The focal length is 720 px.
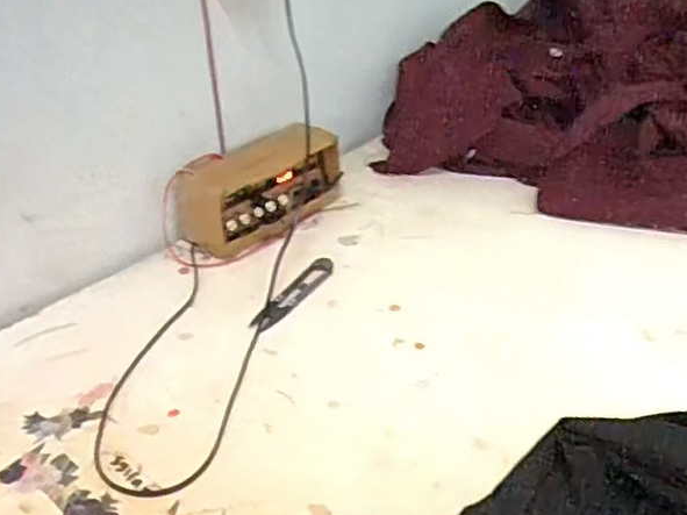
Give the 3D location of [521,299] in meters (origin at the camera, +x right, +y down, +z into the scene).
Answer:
(0.161, 0.038, 0.662)

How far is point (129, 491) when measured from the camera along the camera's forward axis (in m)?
0.486

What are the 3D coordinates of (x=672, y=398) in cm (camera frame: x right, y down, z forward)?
(24.6, 10.6, 55.1)

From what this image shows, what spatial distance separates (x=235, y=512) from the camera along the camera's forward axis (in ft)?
1.533

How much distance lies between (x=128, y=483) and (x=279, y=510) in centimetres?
11.2

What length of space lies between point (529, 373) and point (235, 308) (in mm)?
260

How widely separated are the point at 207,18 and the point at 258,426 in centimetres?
41.6

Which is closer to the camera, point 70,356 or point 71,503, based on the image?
point 71,503

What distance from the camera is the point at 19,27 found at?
62.1cm

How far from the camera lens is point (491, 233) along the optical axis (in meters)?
0.754

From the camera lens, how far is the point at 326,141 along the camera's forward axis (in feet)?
2.603

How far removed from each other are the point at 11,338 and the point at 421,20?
2.213 ft

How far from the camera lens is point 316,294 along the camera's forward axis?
0.673m

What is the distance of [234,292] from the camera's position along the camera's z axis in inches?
26.28

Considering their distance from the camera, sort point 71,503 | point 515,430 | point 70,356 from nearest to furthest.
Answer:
point 71,503
point 515,430
point 70,356

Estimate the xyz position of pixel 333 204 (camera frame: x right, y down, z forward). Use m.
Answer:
(-0.012, -0.059, 0.793)

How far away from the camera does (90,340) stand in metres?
0.611

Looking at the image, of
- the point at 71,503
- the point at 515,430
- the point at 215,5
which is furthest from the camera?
the point at 215,5

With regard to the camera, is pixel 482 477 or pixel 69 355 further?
pixel 69 355

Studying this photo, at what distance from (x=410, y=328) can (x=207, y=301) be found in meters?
0.191

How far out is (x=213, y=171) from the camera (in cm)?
74.4

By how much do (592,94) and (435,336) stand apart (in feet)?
1.334

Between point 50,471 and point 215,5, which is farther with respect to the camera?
point 215,5
